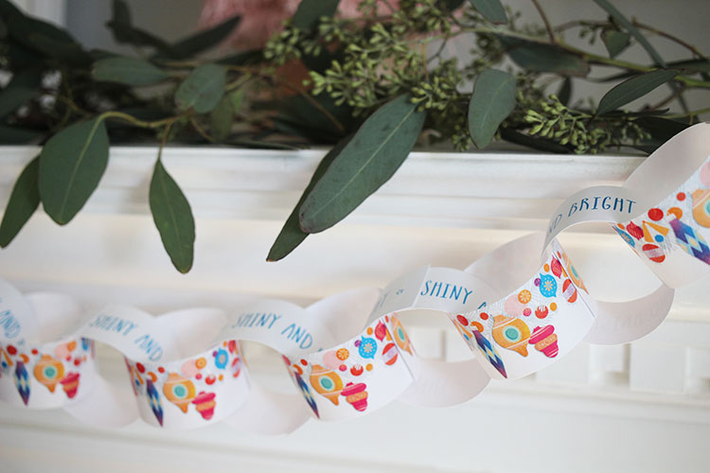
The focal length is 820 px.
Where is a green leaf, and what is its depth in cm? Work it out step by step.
Location: (363, 164)
Edge pixels: (304, 230), (416, 105)
Size in pixels = √((416 − 304)² + (230 − 105)²) = 168 px
Physical size ≈ 9.0 cm
Depth = focal length × physical size / size in pixels = 820 × 9.0 / 168 = 43.9 cm
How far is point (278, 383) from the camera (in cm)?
56.5
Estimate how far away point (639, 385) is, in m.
0.494
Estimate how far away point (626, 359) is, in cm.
49.9
